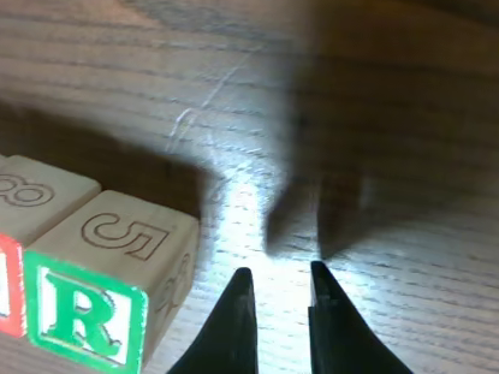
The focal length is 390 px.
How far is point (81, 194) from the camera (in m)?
0.10
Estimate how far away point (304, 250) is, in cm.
10.4
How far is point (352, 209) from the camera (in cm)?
9.6
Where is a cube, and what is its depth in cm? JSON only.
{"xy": [110, 263], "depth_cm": 8.3}
